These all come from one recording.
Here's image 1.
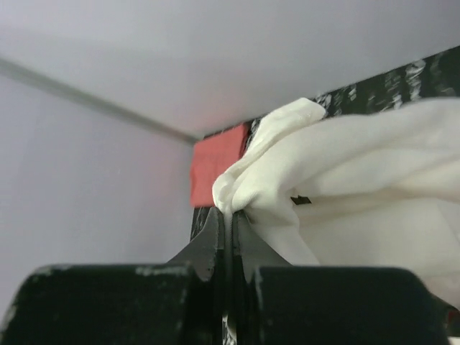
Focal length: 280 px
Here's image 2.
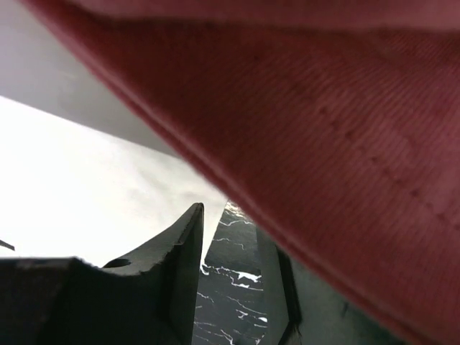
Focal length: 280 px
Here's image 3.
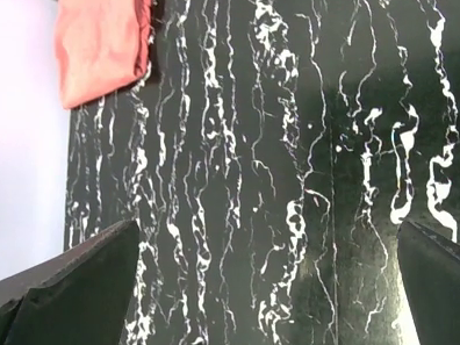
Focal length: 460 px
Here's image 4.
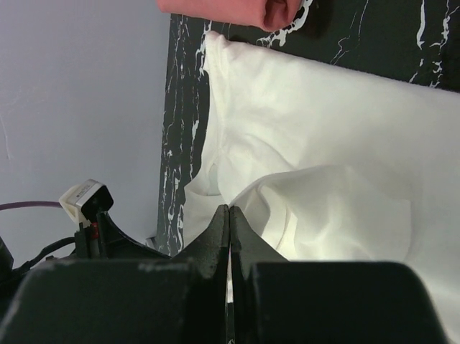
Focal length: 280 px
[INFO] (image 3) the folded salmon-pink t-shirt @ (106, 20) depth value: 82 cm
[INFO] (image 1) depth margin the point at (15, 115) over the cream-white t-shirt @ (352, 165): 59 cm
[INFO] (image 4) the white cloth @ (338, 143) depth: 17 cm
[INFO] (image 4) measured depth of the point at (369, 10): 15 cm
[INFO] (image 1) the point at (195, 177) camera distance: 103 cm
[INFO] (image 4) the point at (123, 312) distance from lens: 3 cm
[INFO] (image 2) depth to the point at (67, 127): 17 cm
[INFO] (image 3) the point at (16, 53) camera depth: 92 cm
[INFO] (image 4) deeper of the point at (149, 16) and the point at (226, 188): the point at (149, 16)
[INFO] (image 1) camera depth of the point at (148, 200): 98 cm
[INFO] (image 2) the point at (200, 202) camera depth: 18 cm
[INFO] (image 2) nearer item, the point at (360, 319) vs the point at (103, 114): the point at (360, 319)
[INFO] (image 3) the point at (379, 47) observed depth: 48 cm
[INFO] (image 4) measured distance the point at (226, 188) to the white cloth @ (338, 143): 14 cm
